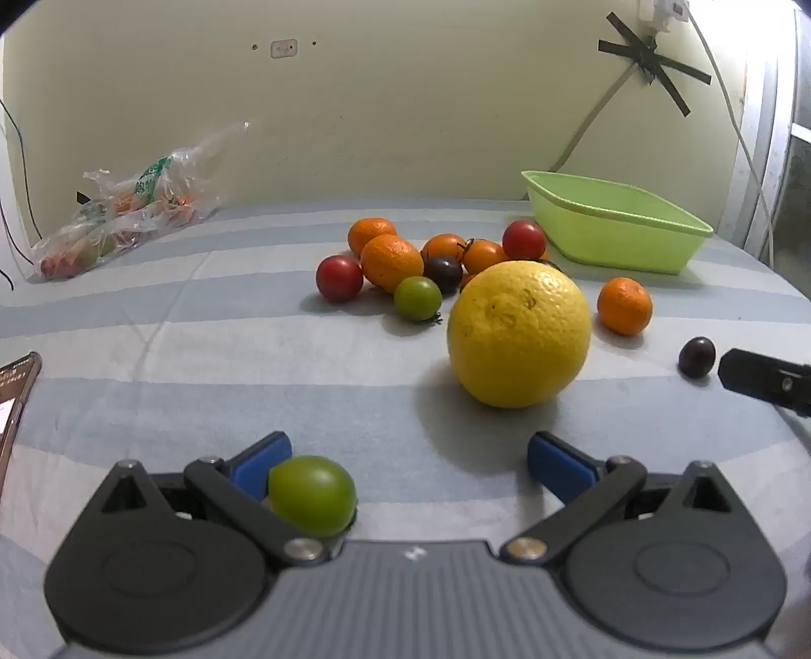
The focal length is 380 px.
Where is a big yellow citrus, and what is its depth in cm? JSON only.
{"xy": [520, 333], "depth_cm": 13.4}
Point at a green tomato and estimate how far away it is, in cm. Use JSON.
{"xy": [312, 495], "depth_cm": 10.7}
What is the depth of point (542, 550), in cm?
5.9
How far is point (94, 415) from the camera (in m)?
0.158
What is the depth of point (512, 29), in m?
0.349
